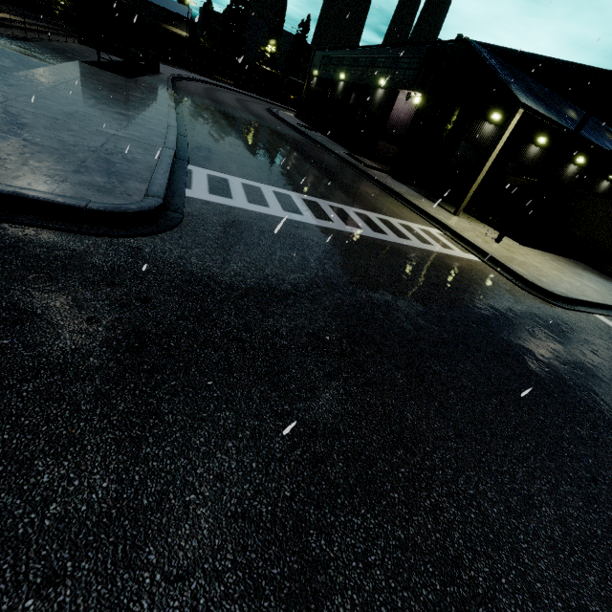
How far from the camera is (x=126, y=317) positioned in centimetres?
370

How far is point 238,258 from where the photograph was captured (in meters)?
5.77

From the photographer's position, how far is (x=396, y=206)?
49.5 feet

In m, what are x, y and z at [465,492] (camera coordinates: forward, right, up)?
(3.25, 1.69, -1.99)

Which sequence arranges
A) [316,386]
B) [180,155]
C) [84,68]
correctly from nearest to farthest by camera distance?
[316,386], [180,155], [84,68]

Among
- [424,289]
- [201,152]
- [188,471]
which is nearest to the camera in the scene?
[188,471]

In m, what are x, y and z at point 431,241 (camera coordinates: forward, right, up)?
(11.65, 4.79, 2.46)

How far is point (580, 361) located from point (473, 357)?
11.5 feet

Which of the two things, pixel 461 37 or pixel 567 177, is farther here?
pixel 567 177

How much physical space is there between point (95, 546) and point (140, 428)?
86 centimetres

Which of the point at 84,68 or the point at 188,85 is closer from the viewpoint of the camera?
the point at 84,68

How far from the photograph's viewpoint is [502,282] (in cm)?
1021

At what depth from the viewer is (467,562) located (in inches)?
106

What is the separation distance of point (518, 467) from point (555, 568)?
105cm

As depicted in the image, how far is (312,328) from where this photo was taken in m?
4.73

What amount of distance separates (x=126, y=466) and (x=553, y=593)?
385 centimetres

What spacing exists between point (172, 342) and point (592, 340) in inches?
417

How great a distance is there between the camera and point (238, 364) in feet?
12.0

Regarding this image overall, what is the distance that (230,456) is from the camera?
2.77m

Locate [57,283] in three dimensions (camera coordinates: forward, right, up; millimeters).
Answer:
(3795, -3077, 279)

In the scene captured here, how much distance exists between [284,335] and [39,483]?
2.85m

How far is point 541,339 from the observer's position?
24.0 ft

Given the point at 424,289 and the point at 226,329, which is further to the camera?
the point at 424,289
